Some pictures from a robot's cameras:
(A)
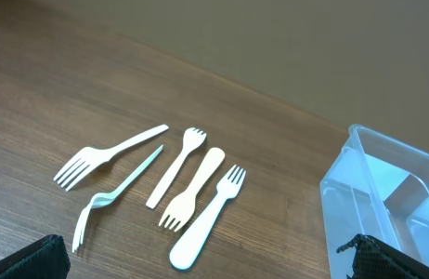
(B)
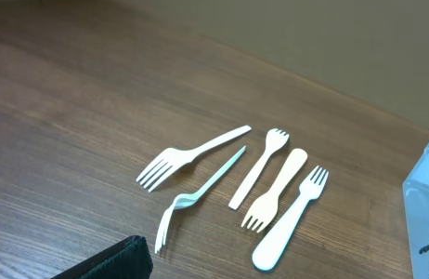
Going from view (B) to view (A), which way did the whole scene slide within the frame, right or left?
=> left
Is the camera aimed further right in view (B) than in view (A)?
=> no
